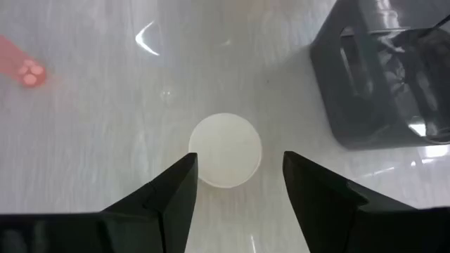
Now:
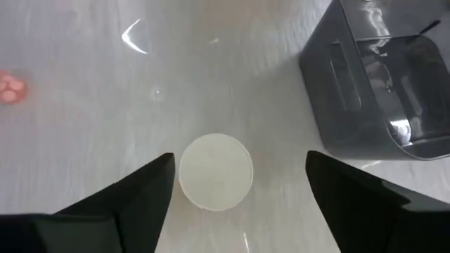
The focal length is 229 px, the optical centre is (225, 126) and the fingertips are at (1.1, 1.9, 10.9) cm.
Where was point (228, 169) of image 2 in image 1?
[237, 146]
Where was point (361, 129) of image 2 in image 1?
[375, 116]
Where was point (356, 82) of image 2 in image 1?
[368, 70]
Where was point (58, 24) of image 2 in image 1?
[75, 20]
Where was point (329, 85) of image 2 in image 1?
[340, 73]
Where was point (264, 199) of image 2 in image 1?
[273, 186]
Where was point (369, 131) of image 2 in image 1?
[382, 118]
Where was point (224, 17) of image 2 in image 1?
[235, 14]
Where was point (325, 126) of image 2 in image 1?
[337, 116]
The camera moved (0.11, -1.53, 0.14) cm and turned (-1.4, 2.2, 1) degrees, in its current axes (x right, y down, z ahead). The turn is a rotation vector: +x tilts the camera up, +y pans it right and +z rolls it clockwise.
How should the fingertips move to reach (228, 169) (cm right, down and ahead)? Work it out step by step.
In image 1: (237, 146)
Lens distortion: small
Without the rotation = (237, 146) rotated by (1.4, -2.2, -1) degrees = (228, 140)
Parallax in y = 140 - 169 = -29 px
Pixels from centre = 140 - 126 = 14 px
Depth = (focal length × move down - pixels from centre × move ahead) / parallax = (229 × (-1.53) - 14 × 0.14) / (-29) = (-350.37 - 1.96) / (-29) = -352.33 / (-29) = 12.1 cm
Right of the camera = (x - centre x) × depth / focal length = (228 - 225) × 12.1 / 229 = 0.2 cm
Down from the camera = (y - centre y) × depth / focal length = (169 - 126) × 12.1 / 229 = 2.3 cm
From the fingertips = (right, down, depth) - fingertips = (0.2, 2.3, 12.1) - (1.1, 1.9, 10.9) = (-0.9, 0.4, 1.2) cm
Between the fingers? maybe
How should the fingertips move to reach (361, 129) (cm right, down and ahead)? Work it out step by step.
In image 1: (375, 116)
Lens distortion: small
Without the rotation = (375, 116) rotated by (1.4, -2.2, -1) degrees = (363, 108)
Parallax in y = 108 - 129 = -21 px
Pixels from centre = 108 - 126 = -18 px
Depth = (focal length × move down - pixels from centre × move ahead) / parallax = (229 × (-1.53) - (-18) × 0.14) / (-21) = (-350.37 - (-2.52)) / (-21) = -347.85 / (-21) = 16.6 cm
Right of the camera = (x - centre x) × depth / focal length = (361 - 225) × 16.6 / 229 = 9.9 cm
Down from the camera = (y - centre y) × depth / focal length = (129 - 126) × 16.6 / 229 = 0.2 cm
From the fingertips = (right, down, depth) - fingertips = (9.9, 0.2, 16.6) - (1.1, 1.9, 10.9) = (8.8, -1.7, 5.7) cm
Between the fingers? no
